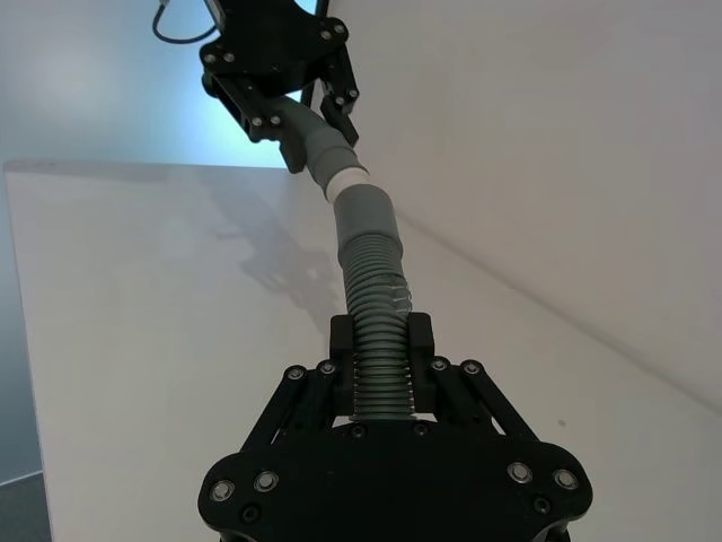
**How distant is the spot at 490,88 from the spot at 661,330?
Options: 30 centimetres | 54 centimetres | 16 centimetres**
30 centimetres

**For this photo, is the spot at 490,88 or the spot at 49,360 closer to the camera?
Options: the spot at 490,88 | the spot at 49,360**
the spot at 49,360

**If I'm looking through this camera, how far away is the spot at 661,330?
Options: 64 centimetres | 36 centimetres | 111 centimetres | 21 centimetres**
36 centimetres

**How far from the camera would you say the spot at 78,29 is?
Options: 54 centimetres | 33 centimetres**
54 centimetres

